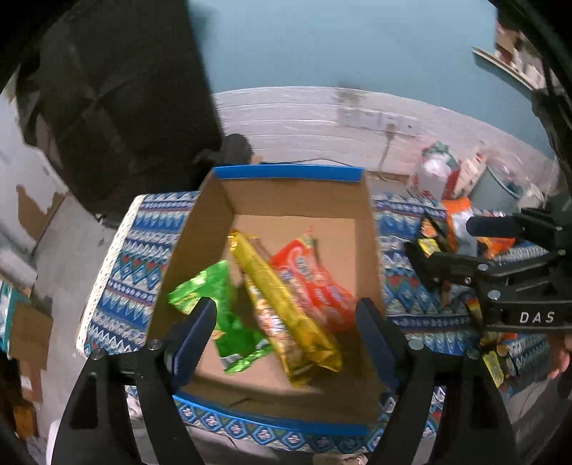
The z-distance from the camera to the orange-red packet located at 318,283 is 25 centimeters.
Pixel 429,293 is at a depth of 27 centimeters.
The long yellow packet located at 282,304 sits 23 centimeters from the camera.
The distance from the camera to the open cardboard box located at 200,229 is 29 centimeters.
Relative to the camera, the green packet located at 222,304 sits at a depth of 22 centimeters.
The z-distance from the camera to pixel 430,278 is 27 centimeters.
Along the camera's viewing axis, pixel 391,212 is 35 centimeters out.
